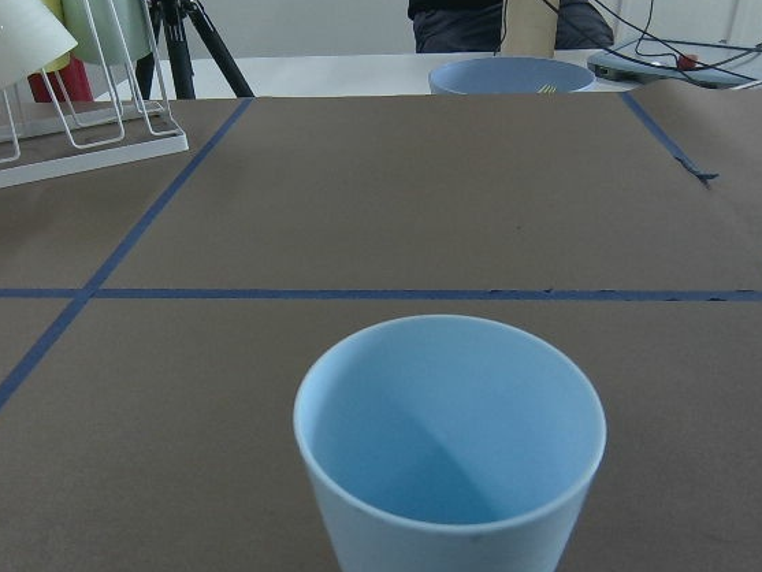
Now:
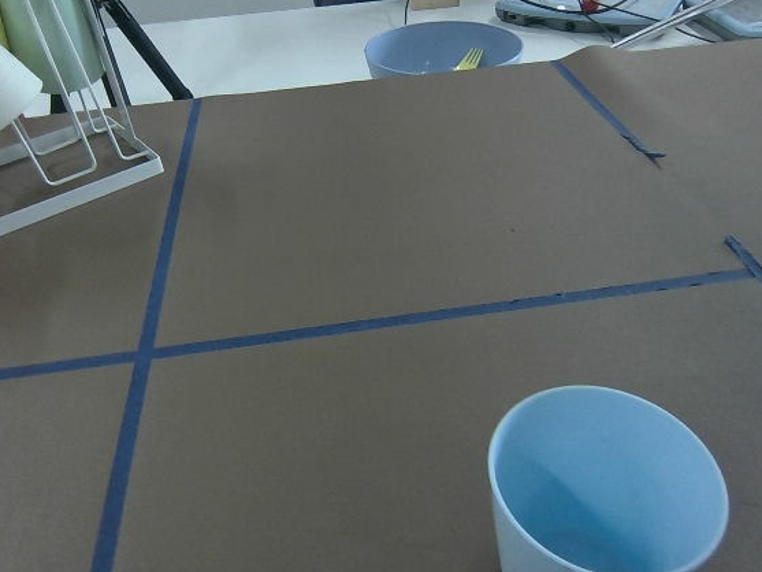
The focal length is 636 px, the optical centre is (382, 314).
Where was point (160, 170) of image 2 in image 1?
[185, 147]
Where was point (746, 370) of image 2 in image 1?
[756, 393]
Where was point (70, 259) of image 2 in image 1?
[64, 209]
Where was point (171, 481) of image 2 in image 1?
[49, 408]
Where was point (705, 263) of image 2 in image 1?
[735, 280]
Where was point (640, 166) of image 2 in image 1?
[687, 185]
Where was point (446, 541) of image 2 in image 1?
[312, 517]
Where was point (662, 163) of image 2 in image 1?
[714, 185]
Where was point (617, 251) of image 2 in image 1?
[632, 258]
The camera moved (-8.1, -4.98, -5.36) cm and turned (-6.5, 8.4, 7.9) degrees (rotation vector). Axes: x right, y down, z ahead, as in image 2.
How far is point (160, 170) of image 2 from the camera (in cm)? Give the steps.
Same point in image 1: (185, 147)
Lens distortion: small
With the camera's turn undone = (185, 147) rotated by (6.5, -8.4, -7.9) degrees = (39, 93)
Disparity in x = 39 - 160 = -121 px
Pixels from centre = 39 - 382 = -343 px
Depth = (focal length * move right - pixels from centre * move ahead) / disparity = (636 * (-8.1) - (-343) * (-5.36)) / (-121) = (-5151.6 - 1838.48) / (-121) = -6990.08 / (-121) = 57.8 cm
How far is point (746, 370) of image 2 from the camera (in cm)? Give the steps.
Same point in image 1: (756, 393)
Lens distortion: small
With the camera's turn undone = (756, 393) rotated by (6.5, -8.4, -7.9) degrees = (641, 275)
Disparity in x = 641 - 746 = -105 px
Pixels from centre = 641 - 382 = 259 px
Depth = (focal length * move right - pixels from centre * move ahead) / disparity = (636 * (-8.1) - 259 * (-5.36)) / (-105) = (-5151.6 - (-1388.24)) / (-105) = -3763.36 / (-105) = 35.8 cm
